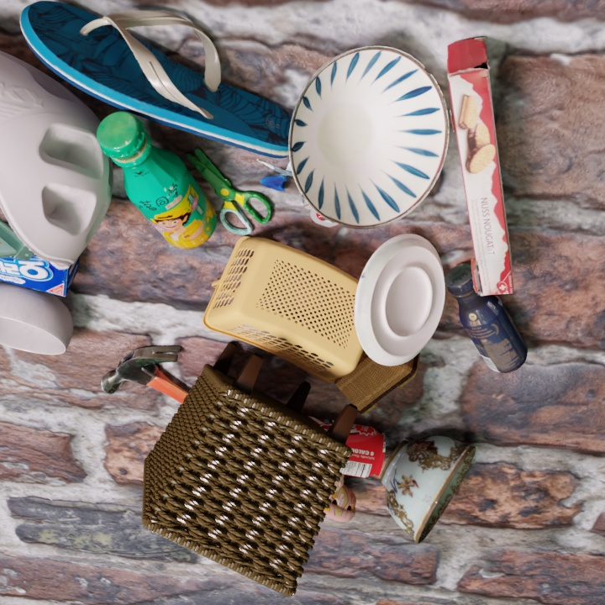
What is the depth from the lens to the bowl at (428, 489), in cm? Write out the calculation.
Opposite edges: (472, 445), (412, 538)
Real size across the view ≈ 16.1 cm
Apparent size = √((472 − 412)² + (538 − 445)²) = 111 px
Focal length ≈ 770 px
Depth = focal length × real size / apparent size = 770 × 16.1 / 111 = 111.7 cm
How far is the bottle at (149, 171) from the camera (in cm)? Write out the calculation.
Opposite edges: (103, 119), (207, 240)
Real size across the view ≈ 16.7 cm
Apparent size = √((207 − 103)² + (240 − 119)²) = 160 px
Depth = focal length × real size / apparent size = 770 × 16.7 / 160 = 80.4 cm
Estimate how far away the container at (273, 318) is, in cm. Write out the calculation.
Opposite edges: (212, 284), (362, 352)
Real size across the view ≈ 20.0 cm
Apparent size = √((362 − 212)² + (352 − 284)²) = 165 px
Depth = focal length × real size / apparent size = 770 × 20.0 / 165 = 93.3 cm
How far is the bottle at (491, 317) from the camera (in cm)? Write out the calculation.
Opposite edges: (454, 267), (515, 370)
Real size across the view ≈ 14.8 cm
Apparent size = √((515 − 454)² + (370 − 267)²) = 120 px
Depth = focal length × real size / apparent size = 770 × 14.8 / 120 = 95.0 cm
